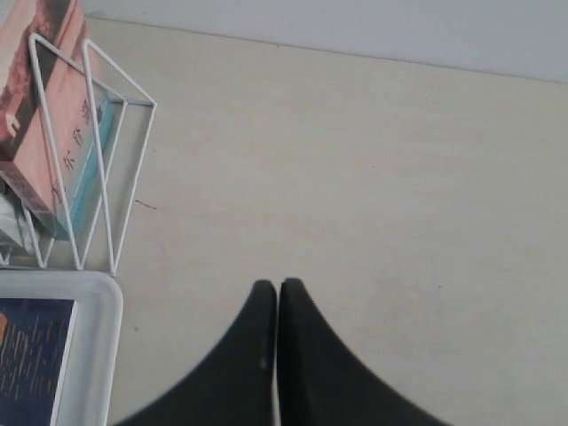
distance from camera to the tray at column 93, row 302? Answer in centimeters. approximately 37.8 cm
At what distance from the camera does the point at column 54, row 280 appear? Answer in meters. approximately 0.378 m
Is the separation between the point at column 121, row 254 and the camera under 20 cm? no
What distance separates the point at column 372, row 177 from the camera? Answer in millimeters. approximately 468 mm
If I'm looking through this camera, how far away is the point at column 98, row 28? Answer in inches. approximately 20.6 in
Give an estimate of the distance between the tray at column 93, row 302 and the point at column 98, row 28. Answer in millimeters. approximately 328 mm
